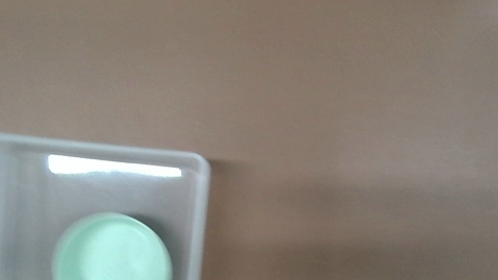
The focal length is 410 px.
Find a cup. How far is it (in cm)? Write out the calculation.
Pixel: (110, 265)
Edges: (53, 270), (171, 270)
Size in pixels = 171 − 53 = 118 px
Physical size ≈ 12.9 cm
Depth = focal length × physical size ÷ size in pixels = 410 × 12.9 ÷ 118 = 44.8 cm
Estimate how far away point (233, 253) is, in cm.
48.6
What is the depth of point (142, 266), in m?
0.477
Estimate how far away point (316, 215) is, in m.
0.489
